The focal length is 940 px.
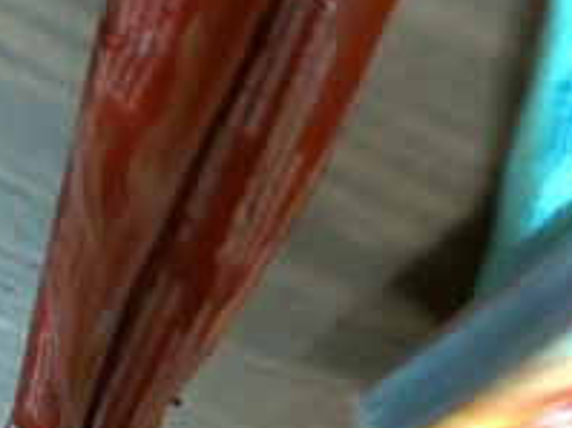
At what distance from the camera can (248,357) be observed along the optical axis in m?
0.228

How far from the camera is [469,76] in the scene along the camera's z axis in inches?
7.94

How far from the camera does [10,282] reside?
0.702 ft

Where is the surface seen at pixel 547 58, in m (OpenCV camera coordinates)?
(0.047, -0.029, 0.183)

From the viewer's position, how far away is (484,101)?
8.06 inches

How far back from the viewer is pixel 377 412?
19.6 centimetres

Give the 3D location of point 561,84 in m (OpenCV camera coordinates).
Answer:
(0.049, -0.024, 0.183)

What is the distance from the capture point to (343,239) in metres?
0.216

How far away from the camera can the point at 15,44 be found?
0.620 feet

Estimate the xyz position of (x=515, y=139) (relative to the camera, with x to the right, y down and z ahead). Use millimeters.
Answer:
(47, -16, 209)

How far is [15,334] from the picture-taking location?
0.221m

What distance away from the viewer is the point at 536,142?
0.189 metres
